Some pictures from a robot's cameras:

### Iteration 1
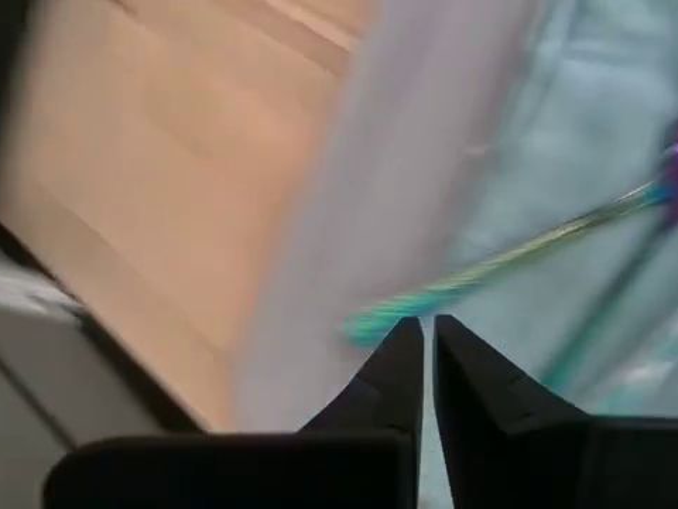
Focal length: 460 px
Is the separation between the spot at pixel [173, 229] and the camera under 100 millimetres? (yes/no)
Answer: No.

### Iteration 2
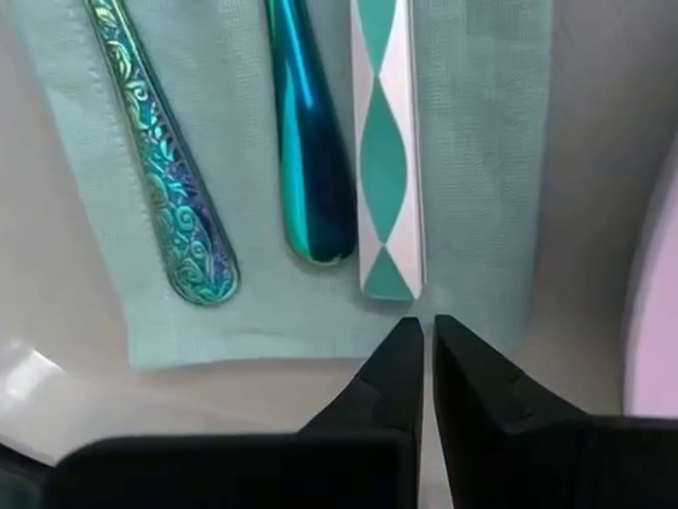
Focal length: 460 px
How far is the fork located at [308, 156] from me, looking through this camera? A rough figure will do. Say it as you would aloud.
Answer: One hundred millimetres.
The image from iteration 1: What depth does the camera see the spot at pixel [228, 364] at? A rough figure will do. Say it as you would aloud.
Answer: Two hundred fifty-six millimetres.
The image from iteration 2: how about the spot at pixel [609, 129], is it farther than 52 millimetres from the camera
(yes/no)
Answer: Yes.
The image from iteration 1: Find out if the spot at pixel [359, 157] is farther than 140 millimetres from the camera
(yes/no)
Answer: Yes.
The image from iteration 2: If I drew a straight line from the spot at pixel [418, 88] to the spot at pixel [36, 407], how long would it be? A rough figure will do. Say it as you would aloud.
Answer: One hundred sixty-six millimetres.
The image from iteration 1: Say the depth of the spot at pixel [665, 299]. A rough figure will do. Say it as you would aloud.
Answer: One hundred fifty-one millimetres.
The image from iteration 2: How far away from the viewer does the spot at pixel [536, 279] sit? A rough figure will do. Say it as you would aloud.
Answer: One hundred six millimetres.
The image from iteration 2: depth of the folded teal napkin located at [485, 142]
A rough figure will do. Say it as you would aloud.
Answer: Ninety-one millimetres.
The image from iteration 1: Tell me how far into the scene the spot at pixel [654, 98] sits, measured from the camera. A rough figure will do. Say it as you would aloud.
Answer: One hundred forty-five millimetres.
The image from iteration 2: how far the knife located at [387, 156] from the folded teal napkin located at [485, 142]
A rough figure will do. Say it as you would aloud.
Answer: Twenty millimetres.
